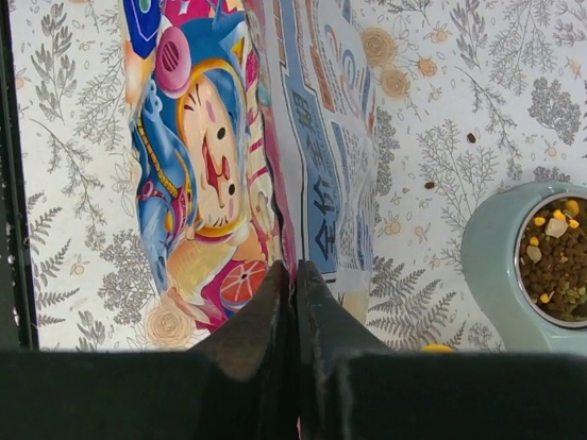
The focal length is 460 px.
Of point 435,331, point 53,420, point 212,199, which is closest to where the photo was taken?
point 53,420

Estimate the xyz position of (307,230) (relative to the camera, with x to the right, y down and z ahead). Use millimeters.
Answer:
(5, 3, 159)

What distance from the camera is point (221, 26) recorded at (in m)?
0.197

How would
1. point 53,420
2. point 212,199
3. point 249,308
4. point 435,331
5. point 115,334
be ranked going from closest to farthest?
point 53,420 < point 249,308 < point 212,199 < point 115,334 < point 435,331

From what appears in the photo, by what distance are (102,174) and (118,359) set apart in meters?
0.406

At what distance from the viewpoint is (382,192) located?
1.439 ft

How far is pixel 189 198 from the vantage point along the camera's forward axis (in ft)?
0.772

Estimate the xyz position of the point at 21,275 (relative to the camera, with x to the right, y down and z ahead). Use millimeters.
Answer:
(-230, 47, 390)

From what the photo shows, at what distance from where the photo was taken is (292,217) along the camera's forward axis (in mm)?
152

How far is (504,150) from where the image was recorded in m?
0.460

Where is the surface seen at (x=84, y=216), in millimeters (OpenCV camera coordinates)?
(-182, -3, 401)

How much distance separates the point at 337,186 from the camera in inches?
7.51

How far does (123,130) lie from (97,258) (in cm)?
11.6

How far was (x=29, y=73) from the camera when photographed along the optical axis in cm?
40.6

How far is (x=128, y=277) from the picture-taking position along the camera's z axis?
40.1cm

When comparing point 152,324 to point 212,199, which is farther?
point 152,324

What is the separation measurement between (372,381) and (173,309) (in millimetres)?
392

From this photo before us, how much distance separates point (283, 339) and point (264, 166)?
0.082 meters

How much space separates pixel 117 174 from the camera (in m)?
0.408

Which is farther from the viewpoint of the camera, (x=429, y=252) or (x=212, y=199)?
(x=429, y=252)

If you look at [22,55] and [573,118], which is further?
[573,118]

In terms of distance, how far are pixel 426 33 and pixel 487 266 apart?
0.783ft

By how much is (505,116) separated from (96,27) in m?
0.405
